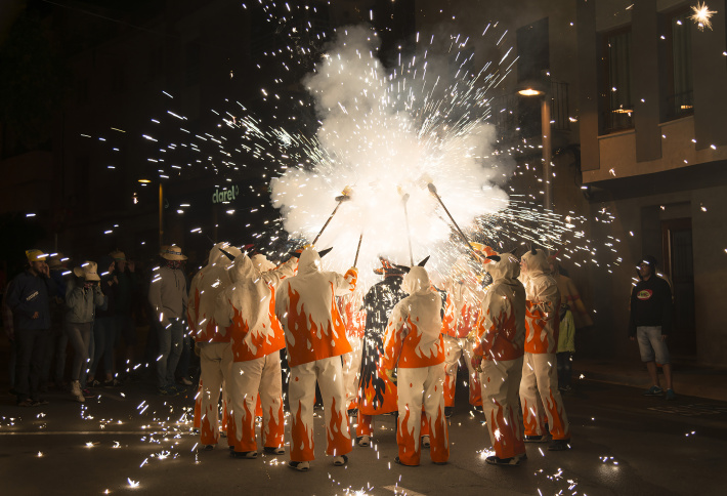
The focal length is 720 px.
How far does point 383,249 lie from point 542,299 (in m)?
2.55

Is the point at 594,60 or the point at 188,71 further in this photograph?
the point at 188,71

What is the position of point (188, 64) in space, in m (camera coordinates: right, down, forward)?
(-5.95, -6.26, 24.55)

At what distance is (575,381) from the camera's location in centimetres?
1117

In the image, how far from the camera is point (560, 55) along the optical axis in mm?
15070

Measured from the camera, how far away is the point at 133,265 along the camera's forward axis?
12.3 m

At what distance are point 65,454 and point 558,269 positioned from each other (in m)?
7.14

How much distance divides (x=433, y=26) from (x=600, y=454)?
1308cm

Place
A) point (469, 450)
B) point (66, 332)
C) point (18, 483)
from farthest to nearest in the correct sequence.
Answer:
point (66, 332)
point (469, 450)
point (18, 483)

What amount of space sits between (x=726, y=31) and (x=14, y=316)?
11813 millimetres

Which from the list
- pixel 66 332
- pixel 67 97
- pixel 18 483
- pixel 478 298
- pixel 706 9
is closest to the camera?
pixel 18 483

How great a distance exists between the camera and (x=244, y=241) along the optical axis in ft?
69.8

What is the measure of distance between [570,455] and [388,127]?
16.6 feet

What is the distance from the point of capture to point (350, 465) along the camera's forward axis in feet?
20.7

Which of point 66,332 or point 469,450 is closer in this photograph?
point 469,450

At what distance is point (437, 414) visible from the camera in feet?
21.0

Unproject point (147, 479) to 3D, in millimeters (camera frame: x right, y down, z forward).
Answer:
(-1746, 1870, 5836)

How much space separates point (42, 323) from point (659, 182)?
10.7m

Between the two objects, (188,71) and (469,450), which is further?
(188,71)

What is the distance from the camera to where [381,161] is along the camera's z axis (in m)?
9.20

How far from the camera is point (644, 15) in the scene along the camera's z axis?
522 inches

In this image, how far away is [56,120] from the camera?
1254 inches

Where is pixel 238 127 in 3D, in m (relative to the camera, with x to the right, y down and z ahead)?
(-4.20, -4.03, 24.12)
